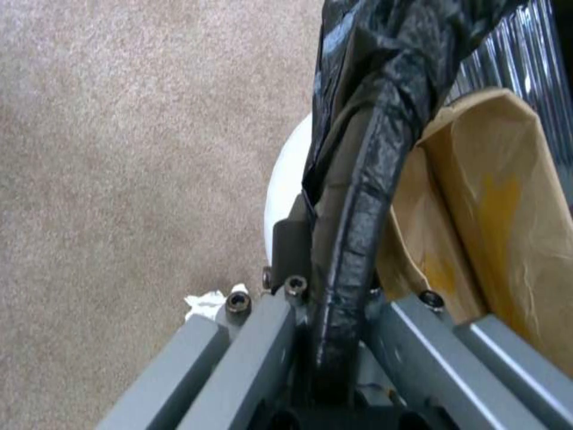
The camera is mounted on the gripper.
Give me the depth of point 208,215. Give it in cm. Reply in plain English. Relative to the camera, point 208,215 sits at a depth of 40.9 centimeters.
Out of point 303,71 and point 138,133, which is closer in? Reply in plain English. Weighing point 303,71 against point 138,133 for camera distance, the nearer is point 138,133.
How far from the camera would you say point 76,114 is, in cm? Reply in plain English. The camera is separated from point 76,114 by 38.3 centimeters.
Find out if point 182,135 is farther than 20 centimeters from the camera Yep
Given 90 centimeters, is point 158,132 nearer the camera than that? Yep
